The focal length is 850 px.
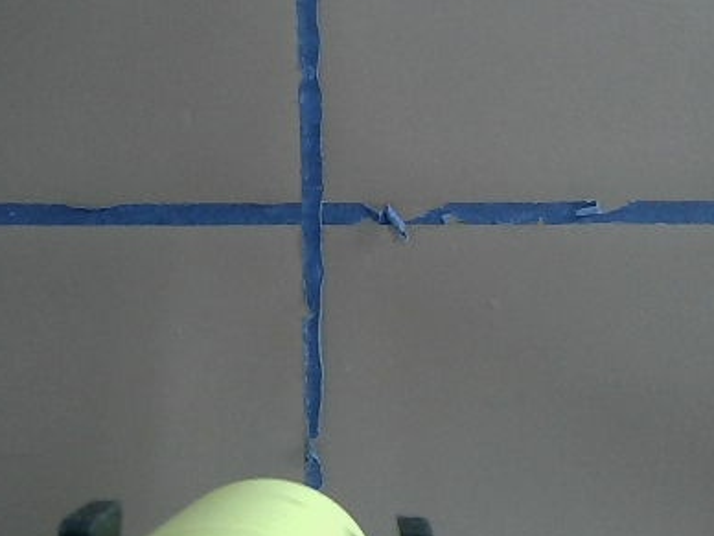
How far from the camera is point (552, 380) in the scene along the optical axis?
1.279 feet

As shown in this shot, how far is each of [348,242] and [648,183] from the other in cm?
13.3

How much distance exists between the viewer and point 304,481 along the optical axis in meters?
0.399

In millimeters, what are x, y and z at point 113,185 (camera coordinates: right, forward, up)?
(-109, 376, 37)

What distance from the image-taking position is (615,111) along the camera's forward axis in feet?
1.209

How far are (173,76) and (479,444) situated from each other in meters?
0.216

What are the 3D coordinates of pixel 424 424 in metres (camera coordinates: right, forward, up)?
(0.031, 0.394, -0.072)

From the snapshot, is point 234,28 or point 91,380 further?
point 91,380

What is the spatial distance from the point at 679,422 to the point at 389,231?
159 mm

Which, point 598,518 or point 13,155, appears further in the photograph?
point 598,518

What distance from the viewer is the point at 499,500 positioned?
400mm

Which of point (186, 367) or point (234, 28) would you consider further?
point (186, 367)

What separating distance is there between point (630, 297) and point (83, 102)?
25.7cm

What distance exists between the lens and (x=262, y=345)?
1.274ft

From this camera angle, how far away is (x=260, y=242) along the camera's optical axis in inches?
14.95

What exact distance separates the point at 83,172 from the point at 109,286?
53 millimetres

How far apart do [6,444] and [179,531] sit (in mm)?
240

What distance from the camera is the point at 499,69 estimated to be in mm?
366

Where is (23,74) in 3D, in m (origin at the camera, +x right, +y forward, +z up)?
(-0.147, 0.368, 0.085)

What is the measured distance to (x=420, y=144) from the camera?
0.372 m

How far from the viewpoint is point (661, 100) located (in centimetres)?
36.8
